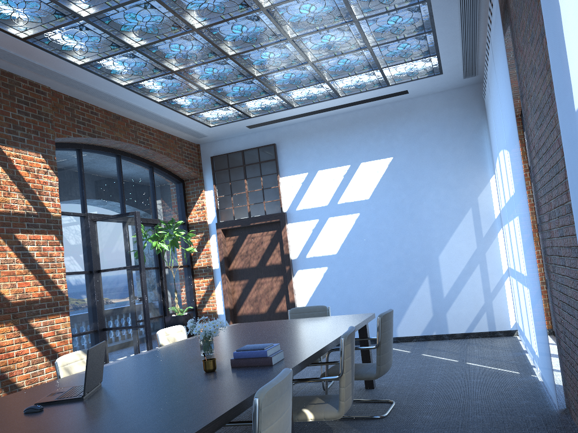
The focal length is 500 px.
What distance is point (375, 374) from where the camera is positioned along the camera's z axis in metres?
4.46

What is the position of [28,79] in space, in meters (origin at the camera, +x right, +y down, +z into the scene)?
(-3.09, -1.86, 5.93)

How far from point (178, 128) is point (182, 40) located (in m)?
3.10

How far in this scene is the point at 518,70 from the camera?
4.22 m

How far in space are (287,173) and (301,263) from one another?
1650 millimetres

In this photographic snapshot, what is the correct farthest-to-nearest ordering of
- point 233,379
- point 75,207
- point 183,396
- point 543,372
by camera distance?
point 75,207 → point 543,372 → point 233,379 → point 183,396

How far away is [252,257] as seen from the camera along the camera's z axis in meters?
9.29

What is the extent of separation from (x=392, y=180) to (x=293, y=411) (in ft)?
18.2

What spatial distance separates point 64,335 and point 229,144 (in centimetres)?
483

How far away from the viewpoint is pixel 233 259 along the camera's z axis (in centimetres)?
942

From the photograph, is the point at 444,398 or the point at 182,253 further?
the point at 182,253

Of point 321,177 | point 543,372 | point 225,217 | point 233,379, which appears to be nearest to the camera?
point 233,379

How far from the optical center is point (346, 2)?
5.03 m

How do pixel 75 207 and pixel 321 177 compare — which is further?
pixel 321 177

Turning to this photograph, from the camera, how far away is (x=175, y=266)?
9.12 meters

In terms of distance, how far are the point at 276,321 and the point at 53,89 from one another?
4.04 meters

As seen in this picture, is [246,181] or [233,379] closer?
[233,379]

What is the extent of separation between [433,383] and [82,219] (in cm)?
516

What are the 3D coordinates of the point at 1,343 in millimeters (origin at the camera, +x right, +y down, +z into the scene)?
(-2957, 1106, 5153)

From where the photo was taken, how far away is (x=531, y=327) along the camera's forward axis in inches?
208

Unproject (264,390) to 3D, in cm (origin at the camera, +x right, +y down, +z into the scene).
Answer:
(-10, 66, 212)

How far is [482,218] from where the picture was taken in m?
7.88

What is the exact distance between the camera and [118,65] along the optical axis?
5.88m
